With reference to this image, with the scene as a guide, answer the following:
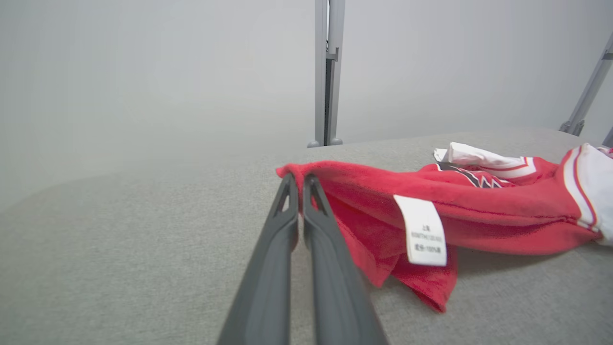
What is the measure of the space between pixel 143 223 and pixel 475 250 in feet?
1.125

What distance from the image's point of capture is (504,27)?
0.658 meters

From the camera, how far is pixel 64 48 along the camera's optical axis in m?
0.486

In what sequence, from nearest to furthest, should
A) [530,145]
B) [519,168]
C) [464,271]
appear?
[464,271], [519,168], [530,145]

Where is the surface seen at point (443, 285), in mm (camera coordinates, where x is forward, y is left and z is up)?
(177, -106, -93)

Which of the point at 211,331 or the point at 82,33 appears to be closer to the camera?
the point at 211,331

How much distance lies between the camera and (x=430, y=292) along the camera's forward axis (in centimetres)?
17.1

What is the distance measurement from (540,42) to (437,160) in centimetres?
75.2

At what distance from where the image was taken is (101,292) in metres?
0.188

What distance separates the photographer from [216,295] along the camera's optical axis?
0.184m

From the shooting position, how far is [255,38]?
0.557 metres

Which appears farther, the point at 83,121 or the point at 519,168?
the point at 83,121

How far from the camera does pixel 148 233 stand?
246 mm

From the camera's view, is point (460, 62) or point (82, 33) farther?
point (460, 62)

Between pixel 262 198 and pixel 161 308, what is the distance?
14.5cm

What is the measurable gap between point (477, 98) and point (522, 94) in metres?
0.186

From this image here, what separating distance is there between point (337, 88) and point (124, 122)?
1.892ft

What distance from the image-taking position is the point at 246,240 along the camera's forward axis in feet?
0.755

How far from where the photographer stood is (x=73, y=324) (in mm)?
166

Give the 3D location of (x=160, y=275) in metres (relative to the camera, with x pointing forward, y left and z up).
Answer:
(0.201, 0.127, -0.097)

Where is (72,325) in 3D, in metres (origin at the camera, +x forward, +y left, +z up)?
(0.166, 0.178, -0.123)

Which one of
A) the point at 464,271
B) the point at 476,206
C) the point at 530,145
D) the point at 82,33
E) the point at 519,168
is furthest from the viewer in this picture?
the point at 82,33

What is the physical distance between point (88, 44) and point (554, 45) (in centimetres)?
131.4
